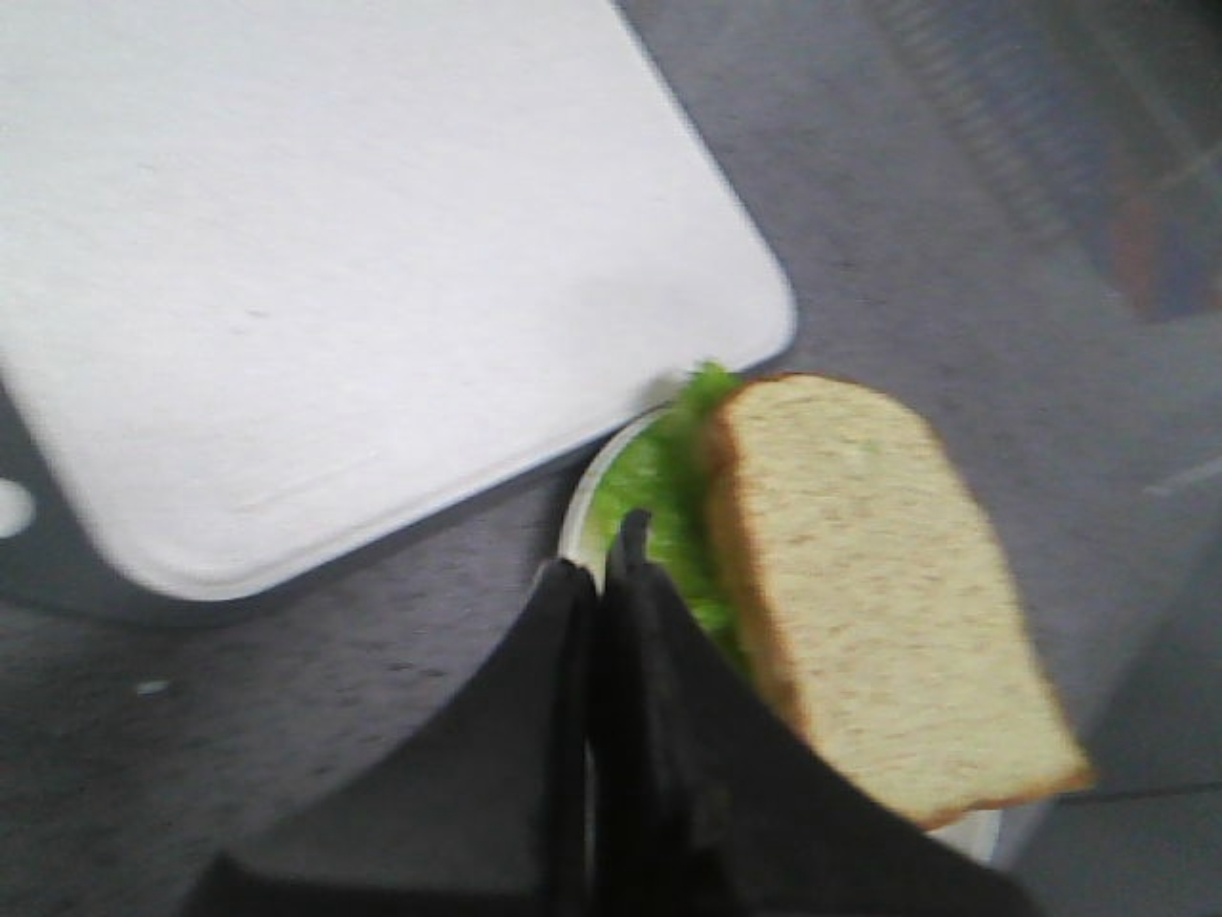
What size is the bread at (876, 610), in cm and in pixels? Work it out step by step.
True span ≈ 14.3 cm
Endpoints: (780, 377), (960, 815)
Span in the image = √((960 − 780)² + (815 − 377)²) = 474 px
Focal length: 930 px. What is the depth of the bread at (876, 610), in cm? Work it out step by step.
Depth = focal length × true span / span in the image = 930 × 14.3 / 474 = 28.1 cm
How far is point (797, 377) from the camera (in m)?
0.321
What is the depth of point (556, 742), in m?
0.079
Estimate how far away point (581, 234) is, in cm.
36.9
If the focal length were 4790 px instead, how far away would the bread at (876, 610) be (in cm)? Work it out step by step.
Depth = focal length × true span / span in the image = 4790 × 14.3 / 474 = 144.5 cm
